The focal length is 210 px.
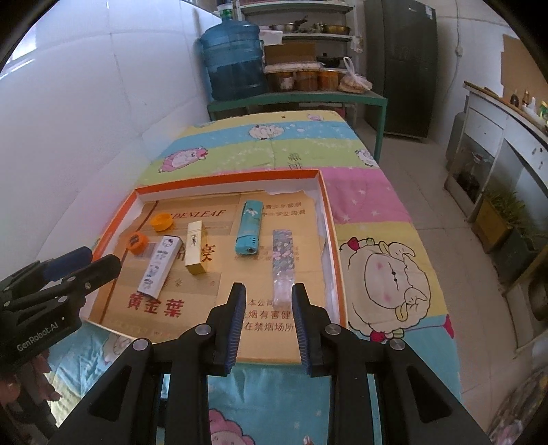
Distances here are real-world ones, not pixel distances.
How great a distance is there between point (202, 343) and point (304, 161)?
0.338 metres

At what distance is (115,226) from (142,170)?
0.791ft

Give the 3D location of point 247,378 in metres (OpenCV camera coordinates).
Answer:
(-0.018, 0.115, 0.141)

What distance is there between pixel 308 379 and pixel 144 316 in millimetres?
171

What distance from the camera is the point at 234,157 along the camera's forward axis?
386mm

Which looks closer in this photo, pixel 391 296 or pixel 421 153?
pixel 391 296

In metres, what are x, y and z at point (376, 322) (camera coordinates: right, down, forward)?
(0.095, 0.078, 0.160)

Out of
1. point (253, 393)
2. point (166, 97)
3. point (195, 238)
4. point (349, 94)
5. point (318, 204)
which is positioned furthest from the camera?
point (349, 94)

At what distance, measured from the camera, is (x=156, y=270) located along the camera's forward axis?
0.205 m

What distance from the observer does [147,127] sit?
42.8 cm

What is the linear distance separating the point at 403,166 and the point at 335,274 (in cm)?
150.2

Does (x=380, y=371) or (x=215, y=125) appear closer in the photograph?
(x=380, y=371)

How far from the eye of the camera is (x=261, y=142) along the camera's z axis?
0.424m

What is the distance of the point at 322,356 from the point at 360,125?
7.437 feet

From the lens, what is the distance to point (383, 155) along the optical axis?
4.472 feet

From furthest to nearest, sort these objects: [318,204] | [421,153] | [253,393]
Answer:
[421,153]
[318,204]
[253,393]

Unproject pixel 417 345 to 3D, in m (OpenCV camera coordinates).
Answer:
(0.132, 0.099, 0.136)

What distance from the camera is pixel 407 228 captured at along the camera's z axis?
22.7 centimetres

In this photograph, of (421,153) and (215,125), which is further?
(421,153)

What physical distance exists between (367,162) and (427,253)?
2.417 feet

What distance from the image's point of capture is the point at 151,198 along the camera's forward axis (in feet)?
1.031

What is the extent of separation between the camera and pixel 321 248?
217 mm

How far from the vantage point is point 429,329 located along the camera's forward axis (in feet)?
0.465
